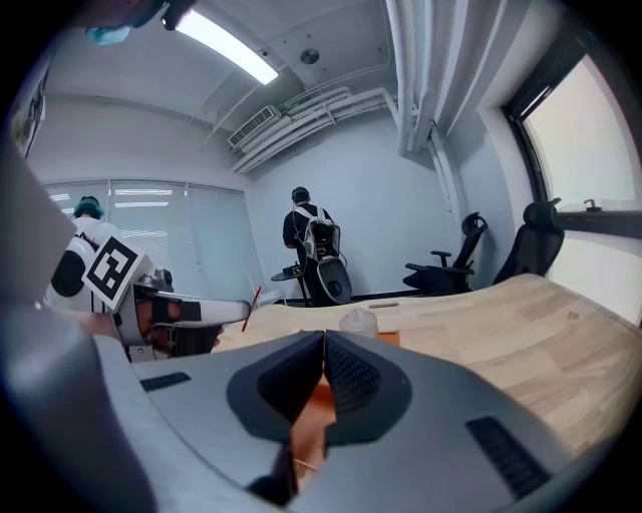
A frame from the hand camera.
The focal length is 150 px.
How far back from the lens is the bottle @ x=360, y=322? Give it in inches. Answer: approximately 9.5 in
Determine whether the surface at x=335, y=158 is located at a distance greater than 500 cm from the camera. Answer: nope
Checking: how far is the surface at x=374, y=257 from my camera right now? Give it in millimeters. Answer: approximately 2013 mm
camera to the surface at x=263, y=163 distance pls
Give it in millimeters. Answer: approximately 2550 mm
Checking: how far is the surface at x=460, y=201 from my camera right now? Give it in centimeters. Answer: approximately 118.9 cm
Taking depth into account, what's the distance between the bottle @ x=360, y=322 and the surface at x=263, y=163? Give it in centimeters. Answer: approximately 322.2 cm
